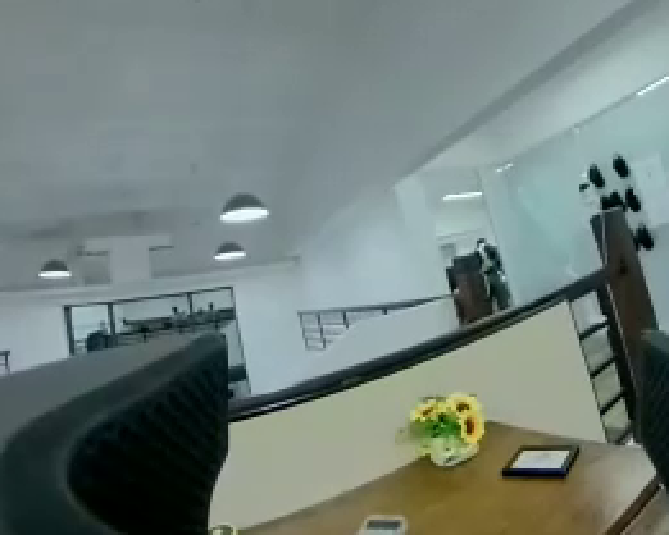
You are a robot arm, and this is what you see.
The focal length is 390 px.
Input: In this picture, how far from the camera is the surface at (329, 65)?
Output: Around 3.47 m.
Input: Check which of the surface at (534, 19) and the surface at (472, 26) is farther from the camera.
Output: The surface at (472, 26).
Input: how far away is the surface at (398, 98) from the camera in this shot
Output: Around 3.06 m.
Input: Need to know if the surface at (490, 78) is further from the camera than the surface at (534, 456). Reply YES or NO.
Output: YES.
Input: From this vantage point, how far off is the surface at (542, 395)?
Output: Around 1.27 m.
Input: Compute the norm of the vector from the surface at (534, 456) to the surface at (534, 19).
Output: Around 2.16 m.
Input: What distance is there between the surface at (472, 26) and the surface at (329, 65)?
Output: Around 1.71 m.
